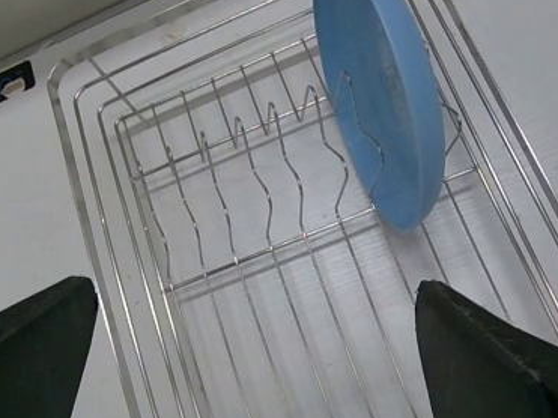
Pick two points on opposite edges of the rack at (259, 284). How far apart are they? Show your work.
Physical size ≈ 38.8 cm
Opposite edges: (118, 352), (534, 159)
Size in the image = √((534 - 118)² + (352 - 159)²) = 459 px
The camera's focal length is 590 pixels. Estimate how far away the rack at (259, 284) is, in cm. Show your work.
Distance from the camera = focal length × physical size / size in the image = 590 × 38.8 / 459 = 49.9 cm
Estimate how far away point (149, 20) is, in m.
0.586
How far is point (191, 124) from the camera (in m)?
0.552
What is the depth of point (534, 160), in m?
0.478
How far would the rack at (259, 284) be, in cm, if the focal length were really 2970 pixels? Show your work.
Distance from the camera = focal length × physical size / size in the image = 2970 × 38.8 / 459 = 251.1 cm
